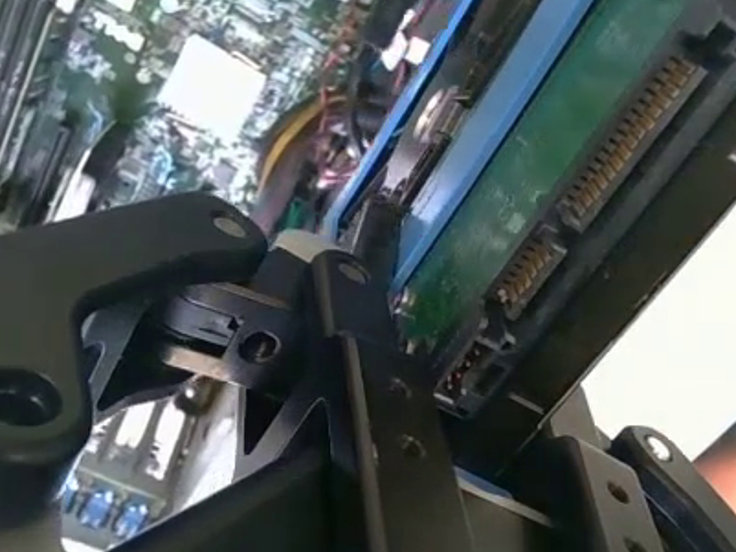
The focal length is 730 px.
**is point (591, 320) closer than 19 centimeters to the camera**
yes

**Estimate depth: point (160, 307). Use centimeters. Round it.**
roughly 10 centimeters

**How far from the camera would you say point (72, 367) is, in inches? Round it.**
roughly 3 inches

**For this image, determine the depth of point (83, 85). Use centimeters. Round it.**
roughly 41 centimeters

